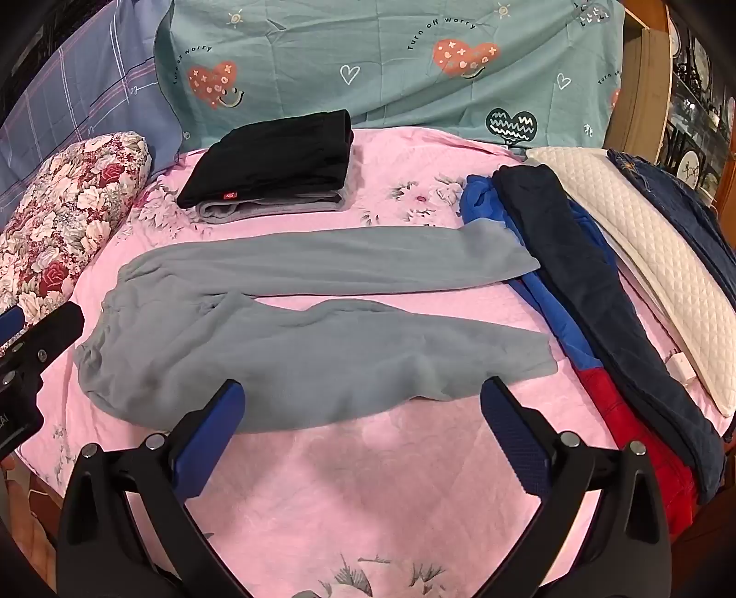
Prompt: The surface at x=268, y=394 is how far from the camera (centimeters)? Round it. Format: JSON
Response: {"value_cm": 24}

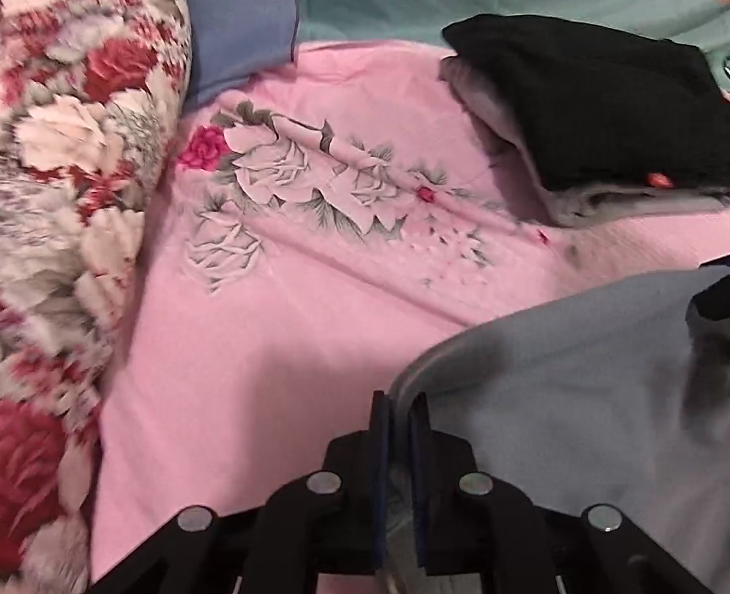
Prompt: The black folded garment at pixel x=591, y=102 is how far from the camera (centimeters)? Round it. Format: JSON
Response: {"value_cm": 23}

